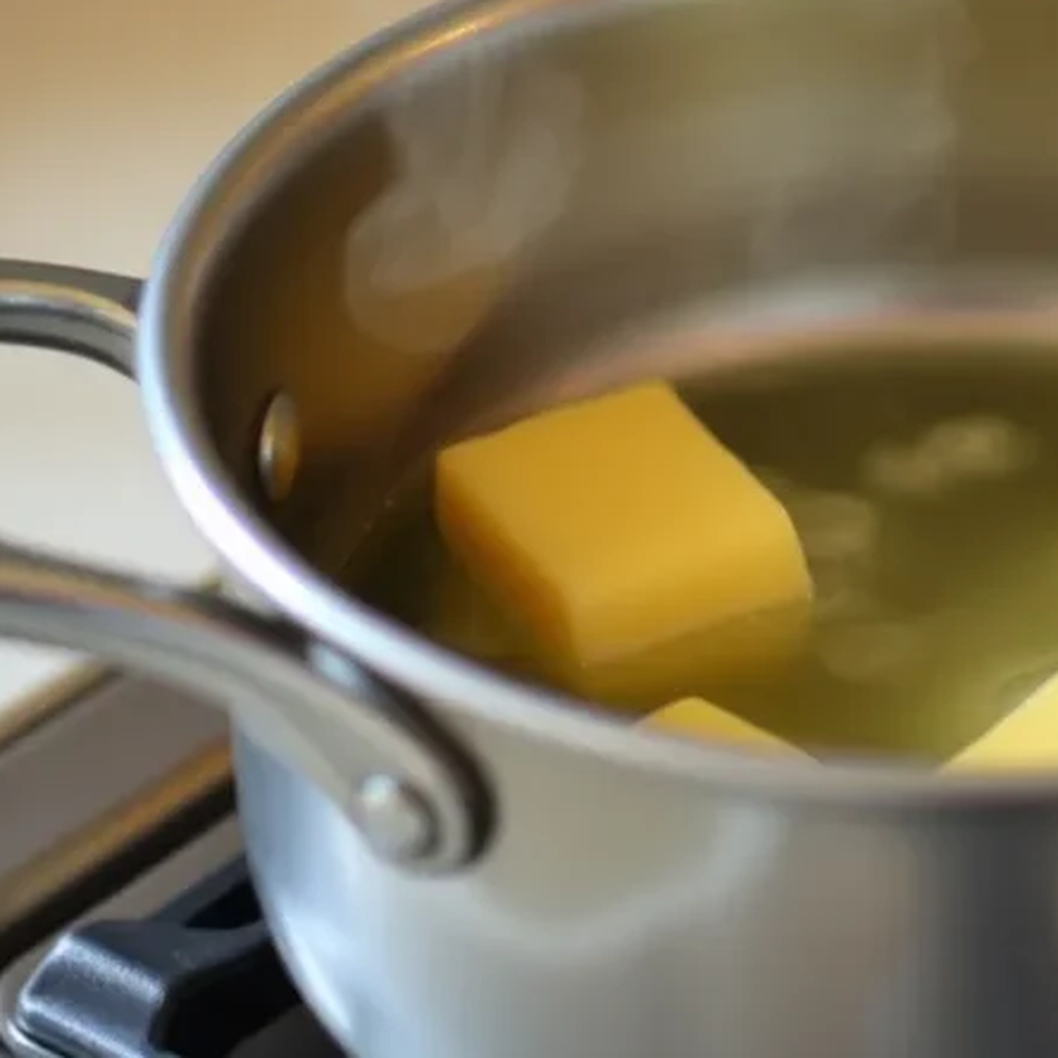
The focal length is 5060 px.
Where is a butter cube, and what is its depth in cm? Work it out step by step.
Location: (623, 542)
Opposite edges: (437, 458), (799, 615)
Apparent size = sqrt((799 - 437)^2 + (615 - 458)^2) = 395 px
True size: about 4.3 cm
Distance from the camera = focal length * true size / apparent size = 5060 * 4.3 / 395 = 55.1 cm
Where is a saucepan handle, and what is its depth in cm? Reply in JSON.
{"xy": [63, 589], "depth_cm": 45.2}
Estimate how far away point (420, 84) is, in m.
0.542
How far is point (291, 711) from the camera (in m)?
0.454
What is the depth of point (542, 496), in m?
0.555
